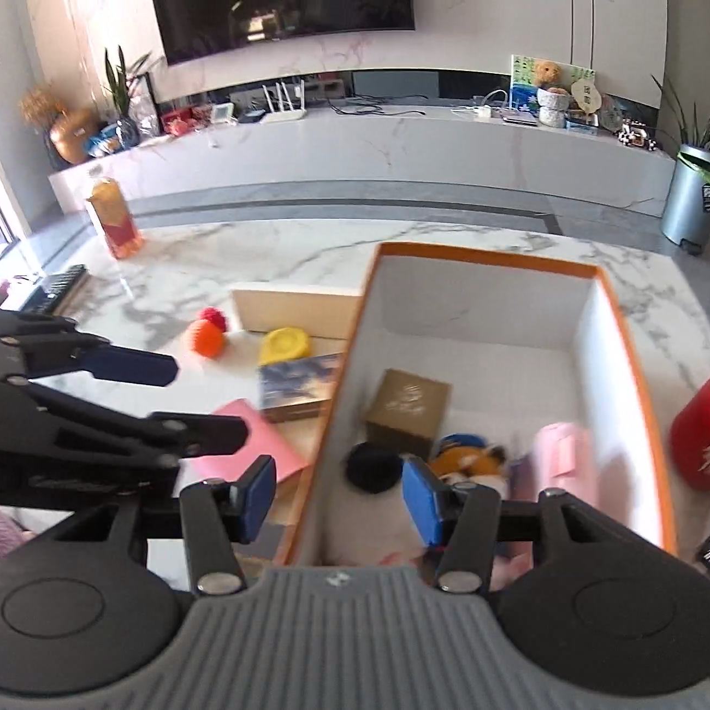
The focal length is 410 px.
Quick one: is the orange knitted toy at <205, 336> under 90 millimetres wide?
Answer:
yes
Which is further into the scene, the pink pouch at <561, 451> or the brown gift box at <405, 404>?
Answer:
the brown gift box
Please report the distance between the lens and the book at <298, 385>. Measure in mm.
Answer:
375 millimetres
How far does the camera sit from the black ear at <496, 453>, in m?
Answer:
0.273 metres
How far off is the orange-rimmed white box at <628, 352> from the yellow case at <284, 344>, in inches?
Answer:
12.5 inches
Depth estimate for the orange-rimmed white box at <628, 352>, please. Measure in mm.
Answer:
248 millimetres
